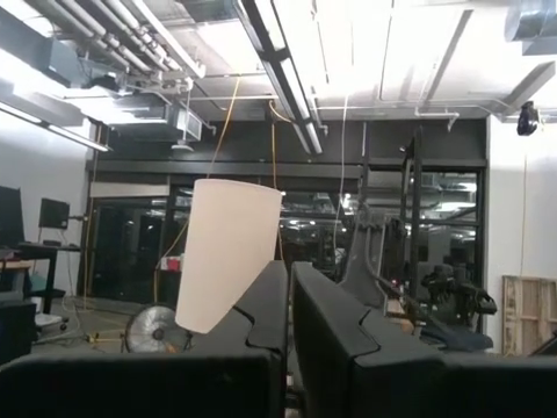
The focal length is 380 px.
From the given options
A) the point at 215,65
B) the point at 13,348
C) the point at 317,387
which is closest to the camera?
the point at 317,387

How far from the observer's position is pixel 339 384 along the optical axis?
0.211ft

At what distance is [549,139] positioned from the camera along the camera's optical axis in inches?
155.97

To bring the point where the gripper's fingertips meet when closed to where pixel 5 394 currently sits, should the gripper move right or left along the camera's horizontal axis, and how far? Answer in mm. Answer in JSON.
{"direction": "left", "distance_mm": 31}

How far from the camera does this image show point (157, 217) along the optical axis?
192.26 inches

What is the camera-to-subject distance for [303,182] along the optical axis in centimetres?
474.4

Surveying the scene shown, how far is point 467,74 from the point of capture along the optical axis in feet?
11.96

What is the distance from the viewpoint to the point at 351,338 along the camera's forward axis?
63 mm

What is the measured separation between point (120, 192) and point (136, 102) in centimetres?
128.9

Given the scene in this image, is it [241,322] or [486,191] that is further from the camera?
[486,191]

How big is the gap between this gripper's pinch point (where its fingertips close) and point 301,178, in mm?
4668

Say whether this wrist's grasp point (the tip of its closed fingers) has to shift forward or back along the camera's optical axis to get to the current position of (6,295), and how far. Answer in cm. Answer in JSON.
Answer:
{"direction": "forward", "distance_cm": 304.2}

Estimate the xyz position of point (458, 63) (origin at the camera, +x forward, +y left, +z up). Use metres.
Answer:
(3.464, -1.635, 1.323)

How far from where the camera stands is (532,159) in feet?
13.12

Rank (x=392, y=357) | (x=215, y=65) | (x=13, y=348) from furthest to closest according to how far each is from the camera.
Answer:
(x=215, y=65), (x=13, y=348), (x=392, y=357)

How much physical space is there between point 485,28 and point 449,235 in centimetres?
217.4

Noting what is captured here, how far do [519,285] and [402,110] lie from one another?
218.8cm

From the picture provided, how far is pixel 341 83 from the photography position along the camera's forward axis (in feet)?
12.78

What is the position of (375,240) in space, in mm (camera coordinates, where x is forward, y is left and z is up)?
(496, -126, -42)

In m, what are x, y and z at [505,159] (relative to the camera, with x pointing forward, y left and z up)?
(4.085, -2.419, 0.527)

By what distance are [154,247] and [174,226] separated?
1.262ft

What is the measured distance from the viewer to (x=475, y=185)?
169.58 inches

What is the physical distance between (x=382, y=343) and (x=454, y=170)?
187.77 inches

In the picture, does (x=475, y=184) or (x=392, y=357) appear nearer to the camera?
(x=392, y=357)

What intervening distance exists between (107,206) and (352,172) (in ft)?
10.72

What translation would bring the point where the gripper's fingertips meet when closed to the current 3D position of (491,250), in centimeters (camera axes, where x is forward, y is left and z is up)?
(386.5, -220.9, -40.9)
